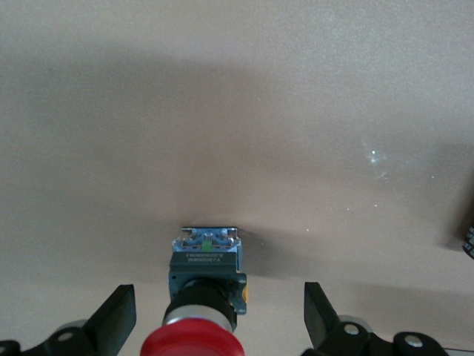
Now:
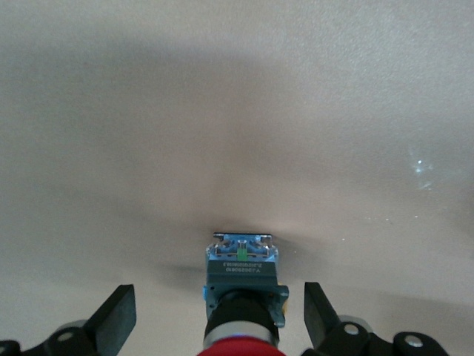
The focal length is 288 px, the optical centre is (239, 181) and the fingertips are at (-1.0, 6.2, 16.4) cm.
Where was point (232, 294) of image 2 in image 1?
[192, 282]
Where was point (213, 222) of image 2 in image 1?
[182, 217]
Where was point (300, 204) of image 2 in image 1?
[263, 197]
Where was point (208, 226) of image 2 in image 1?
[177, 221]
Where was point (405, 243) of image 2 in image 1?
[368, 232]
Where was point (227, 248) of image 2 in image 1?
[193, 240]
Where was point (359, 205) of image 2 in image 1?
[320, 195]
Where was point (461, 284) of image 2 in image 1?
[426, 270]
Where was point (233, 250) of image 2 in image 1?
[199, 242]
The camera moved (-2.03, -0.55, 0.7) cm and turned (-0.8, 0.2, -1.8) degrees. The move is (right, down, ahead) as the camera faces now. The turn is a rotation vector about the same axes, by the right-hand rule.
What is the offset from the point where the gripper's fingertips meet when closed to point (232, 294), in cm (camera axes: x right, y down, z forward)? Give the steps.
Same point in image 1: (192, 282)
Lens distortion: small
Corrected for the turn = (192, 282) rotated by (0.8, -0.2, 1.8) degrees = (188, 276)
Disparity in x = 188 − 232 = -44 px
Pixels from centre = 188 − 239 = -51 px
Depth = (focal length × move right − pixels from centre × move ahead) ÷ disparity = (288 × (-2.03) − (-51) × 0.7) ÷ (-44) = (-584.64 − (-35.7)) ÷ (-44) = -548.94 ÷ (-44) = 12.5 cm
Right of the camera = (x − centre x) × depth ÷ focal length = (232 − 239) × 12.5 ÷ 288 = -0.3 cm
Down from the camera = (y − centre y) × depth ÷ focal length = (294 − 181) × 12.5 ÷ 288 = 4.9 cm
From the fingertips = (right, down, depth) − fingertips = (-0.3, 4.9, 12.5) − (-1.0, 6.2, 16.4) = (0.7, -1.3, -3.9) cm
If I closed now, would that point be between the fingertips? maybe
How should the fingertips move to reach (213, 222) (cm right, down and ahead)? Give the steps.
Same point in image 1: (182, 217)
Lens distortion: small
Corrected for the turn = (182, 217) rotated by (0.8, -0.2, 1.8) degrees = (180, 211)
Disparity in x = 180 − 213 = -33 px
Pixels from centre = 180 − 239 = -59 px
Depth = (focal length × move right − pixels from centre × move ahead) ÷ disparity = (288 × (-2.03) − (-59) × 0.7) ÷ (-33) = (-584.64 − (-41.3)) ÷ (-33) = -543.34 ÷ (-33) = 16.5 cm
Right of the camera = (x − centre x) × depth ÷ focal length = (213 − 239) × 16.5 ÷ 288 = -1.5 cm
Down from the camera = (y − centre y) × depth ÷ focal length = (222 − 181) × 16.5 ÷ 288 = 2.3 cm
From the fingertips = (right, down, depth) − fingertips = (-1.5, 2.3, 16.5) − (-1.0, 6.2, 16.4) = (-0.5, -3.9, 0.1) cm
If I closed now, would that point be between the fingertips? no
